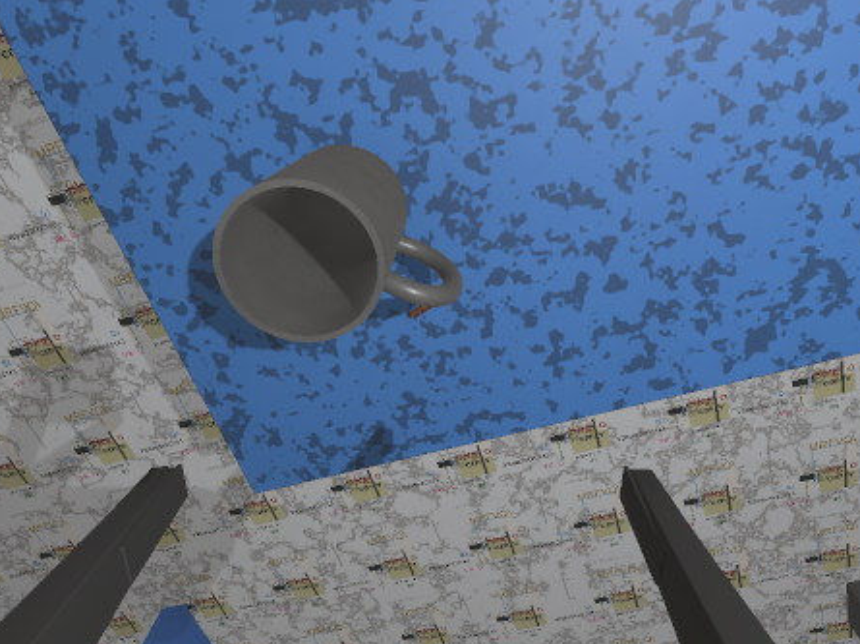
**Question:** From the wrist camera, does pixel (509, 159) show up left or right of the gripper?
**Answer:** right

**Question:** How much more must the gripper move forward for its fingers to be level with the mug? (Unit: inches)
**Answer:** 8

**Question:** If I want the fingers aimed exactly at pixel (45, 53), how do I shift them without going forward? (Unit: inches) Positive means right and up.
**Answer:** [-8, +4]

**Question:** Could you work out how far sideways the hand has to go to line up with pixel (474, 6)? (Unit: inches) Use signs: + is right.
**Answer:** +1

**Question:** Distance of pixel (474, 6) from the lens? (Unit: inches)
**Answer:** 11

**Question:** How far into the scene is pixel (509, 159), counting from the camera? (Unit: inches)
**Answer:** 12

